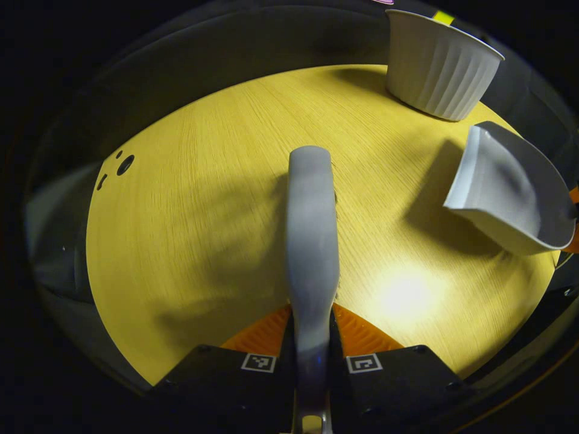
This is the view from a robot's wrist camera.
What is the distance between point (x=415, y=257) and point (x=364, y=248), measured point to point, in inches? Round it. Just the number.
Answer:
2
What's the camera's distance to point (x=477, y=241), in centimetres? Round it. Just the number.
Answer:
15
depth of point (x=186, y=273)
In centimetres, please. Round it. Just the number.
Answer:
18
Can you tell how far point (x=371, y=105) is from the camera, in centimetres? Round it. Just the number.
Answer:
26
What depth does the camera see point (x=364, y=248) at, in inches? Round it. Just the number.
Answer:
7
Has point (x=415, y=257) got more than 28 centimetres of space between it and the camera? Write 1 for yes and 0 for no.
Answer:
0
